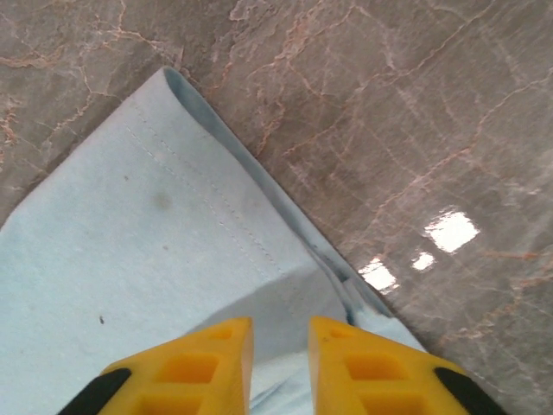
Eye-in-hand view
depth to the point at (452, 330):
14 cm.
range to the point at (222, 240):
13 cm.
the point at (64, 166) depth value:
13 cm.
3D dist the point at (451, 345) to the point at (222, 240):
11 cm.
the point at (64, 166)–the point at (509, 377) distance:
20 cm.
